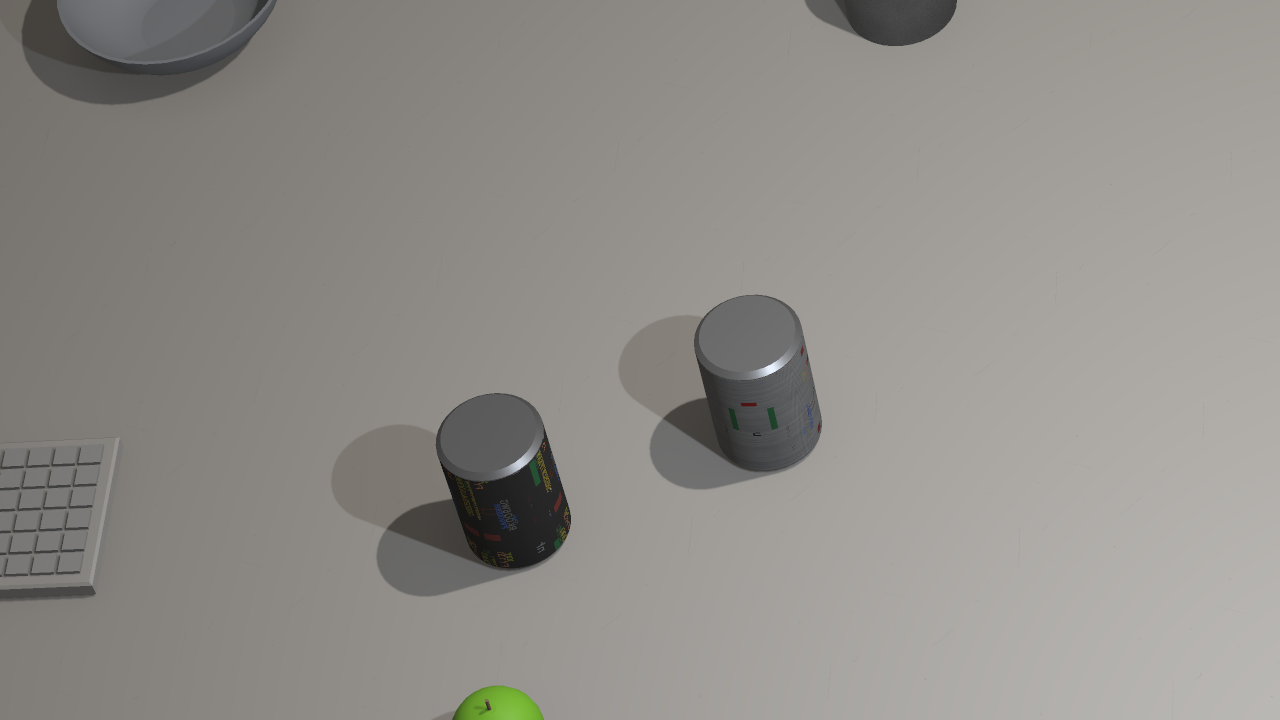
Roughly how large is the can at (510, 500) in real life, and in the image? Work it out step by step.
Physical span ≈ 12.5 cm
Endpoints: (476, 397), (532, 564)
Span in pixels = √((532 - 476)² + (564 - 397)²) = 176 px
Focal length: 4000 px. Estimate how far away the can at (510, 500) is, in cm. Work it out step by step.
Depth = focal length · physical span / span in pixels = 4000 · 12.5 / 176 = 284.1 cm
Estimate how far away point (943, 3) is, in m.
2.983
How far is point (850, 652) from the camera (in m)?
2.663
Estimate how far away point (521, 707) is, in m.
2.616
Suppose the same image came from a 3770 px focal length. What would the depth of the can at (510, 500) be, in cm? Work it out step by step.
Depth = focal length · physical span / span in pixels = 3770 · 12.5 / 176 = 267.8 cm
